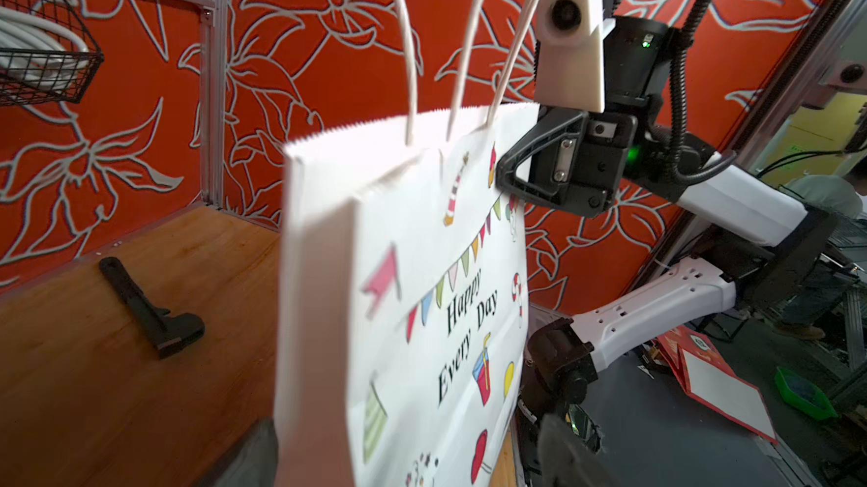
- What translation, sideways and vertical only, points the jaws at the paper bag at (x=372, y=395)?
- Correction is 1 centimeter left and 0 centimeters up.
